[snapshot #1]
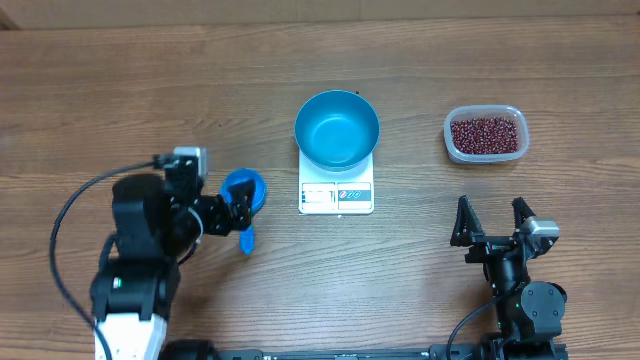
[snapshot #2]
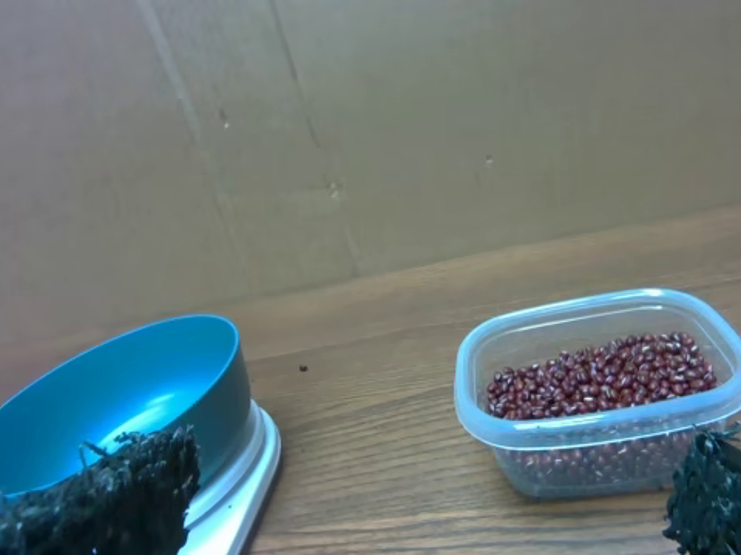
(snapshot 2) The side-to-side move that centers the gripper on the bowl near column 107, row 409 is 253 mm left.
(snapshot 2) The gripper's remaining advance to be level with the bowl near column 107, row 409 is 225 mm.
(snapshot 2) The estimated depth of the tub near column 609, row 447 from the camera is 250 mm.
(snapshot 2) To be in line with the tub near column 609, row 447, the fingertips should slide 83 mm right.
